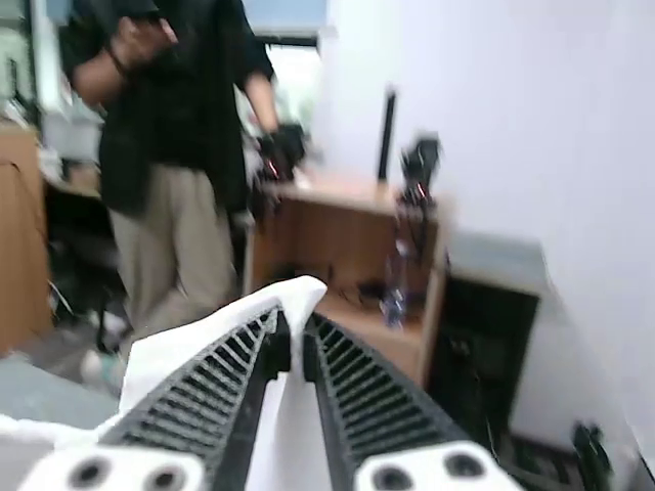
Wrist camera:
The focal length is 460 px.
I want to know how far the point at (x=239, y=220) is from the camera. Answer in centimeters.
Roughly 124.4 centimeters

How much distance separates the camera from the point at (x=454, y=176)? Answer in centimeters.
Roughly 145.9 centimeters

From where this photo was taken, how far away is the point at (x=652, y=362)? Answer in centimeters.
Roughly 128.1 centimeters

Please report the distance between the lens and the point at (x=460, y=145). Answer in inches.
Roughly 56.5 inches

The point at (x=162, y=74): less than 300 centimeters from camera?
Yes

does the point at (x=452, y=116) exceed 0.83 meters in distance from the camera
Yes

